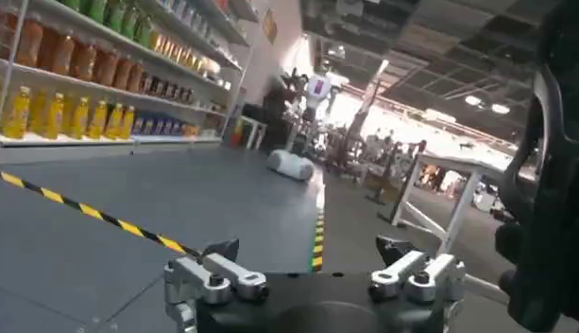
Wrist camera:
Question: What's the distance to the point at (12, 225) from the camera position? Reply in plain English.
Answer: From the lens, the point at (12, 225) is about 3.4 ft away.

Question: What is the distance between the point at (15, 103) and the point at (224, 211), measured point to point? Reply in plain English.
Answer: In the real scene, the point at (15, 103) and the point at (224, 211) are separated by 3.7 ft, point to point.

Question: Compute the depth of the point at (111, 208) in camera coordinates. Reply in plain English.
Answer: The distance from the camera to the point at (111, 208) is 4.6 ft.

